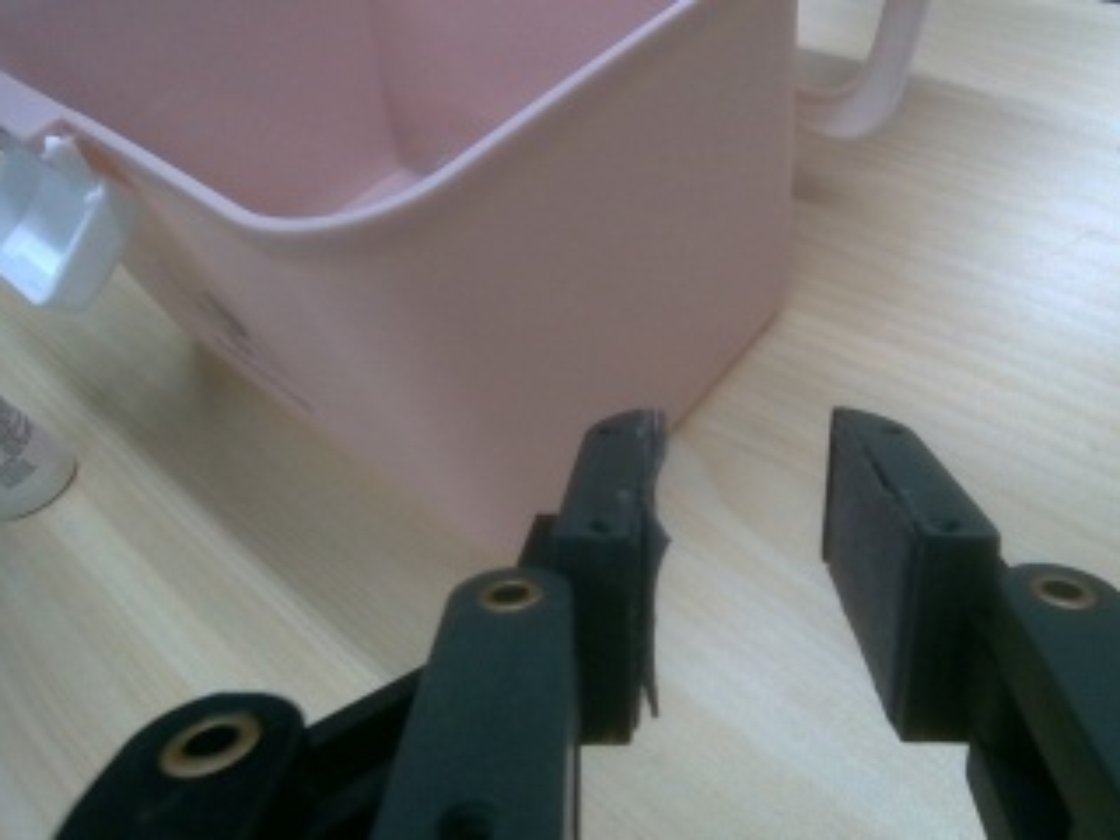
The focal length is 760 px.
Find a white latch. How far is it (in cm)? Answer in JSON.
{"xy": [54, 218], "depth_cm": 17.0}
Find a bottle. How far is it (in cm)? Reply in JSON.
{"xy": [1, 463], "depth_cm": 24.4}
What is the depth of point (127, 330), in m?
0.313
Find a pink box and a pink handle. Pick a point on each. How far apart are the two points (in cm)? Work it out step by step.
Pink box: pixel (442, 197), depth ≈ 12.9 cm
Pink handle: pixel (848, 110), depth ≈ 28.8 cm
Offset across the image ≈ 13.2 cm
Depth offset = 28.8 - 12.9 = 15.9 cm
Distance = sqrt(offset across the image^2 + depth offset^2) = sqrt(13.2^2 + 15.9^2) = 20.7 cm
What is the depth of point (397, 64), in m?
0.326
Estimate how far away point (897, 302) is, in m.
0.276
